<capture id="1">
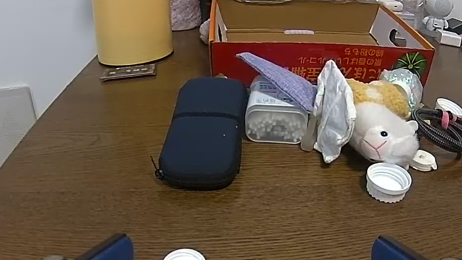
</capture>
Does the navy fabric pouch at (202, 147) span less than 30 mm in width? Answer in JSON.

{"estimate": false}

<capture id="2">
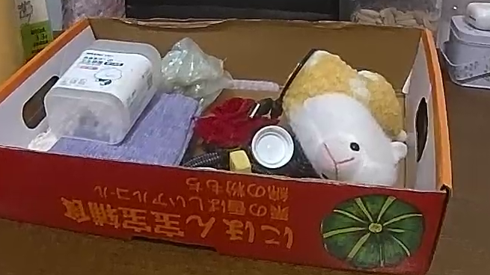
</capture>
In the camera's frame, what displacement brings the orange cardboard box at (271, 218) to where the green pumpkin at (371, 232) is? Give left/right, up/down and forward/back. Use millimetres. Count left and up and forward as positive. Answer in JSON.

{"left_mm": -56, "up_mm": -7, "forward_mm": -11}

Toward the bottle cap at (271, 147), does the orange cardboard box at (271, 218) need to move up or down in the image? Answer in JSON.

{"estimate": "up"}

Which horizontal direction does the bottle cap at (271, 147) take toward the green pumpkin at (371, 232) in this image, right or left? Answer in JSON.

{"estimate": "right"}

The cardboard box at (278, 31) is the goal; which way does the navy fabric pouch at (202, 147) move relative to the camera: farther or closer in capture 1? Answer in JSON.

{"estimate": "farther"}

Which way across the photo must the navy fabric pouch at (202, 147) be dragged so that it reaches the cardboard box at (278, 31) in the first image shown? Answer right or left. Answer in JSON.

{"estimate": "right"}

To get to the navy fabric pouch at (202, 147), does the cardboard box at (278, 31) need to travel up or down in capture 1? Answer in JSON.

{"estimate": "down"}

